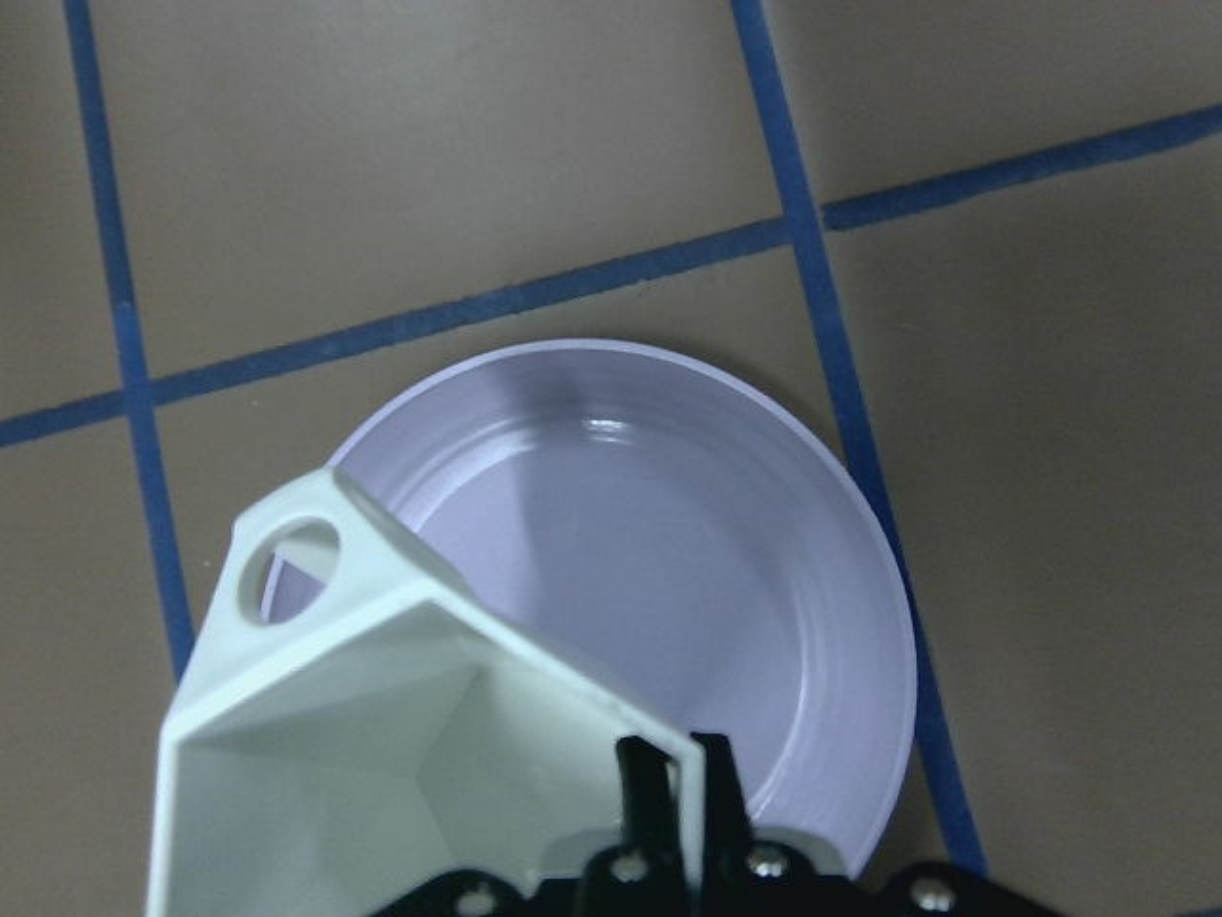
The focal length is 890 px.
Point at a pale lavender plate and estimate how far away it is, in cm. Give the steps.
Position in the image: (631, 501)
Endpoints: (457, 365), (911, 727)
Apparent span = sqrt((911 - 457)^2 + (727 - 365)^2) = 581 px
Physical span: about 17.4 cm
Distance = focal length * physical span / apparent span = 890 * 17.4 / 581 = 26.7 cm
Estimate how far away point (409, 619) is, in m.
0.159
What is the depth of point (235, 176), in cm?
31.5
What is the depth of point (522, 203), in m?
0.301
